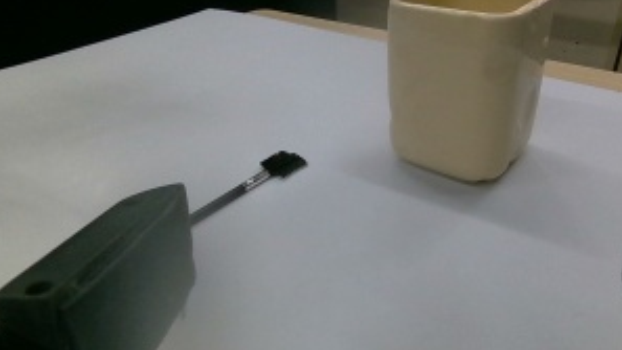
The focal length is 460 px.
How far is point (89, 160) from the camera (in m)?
0.34
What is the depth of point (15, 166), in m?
0.34
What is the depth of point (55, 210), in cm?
29.0
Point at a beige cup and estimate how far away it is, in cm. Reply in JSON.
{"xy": [468, 26], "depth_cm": 23.9}
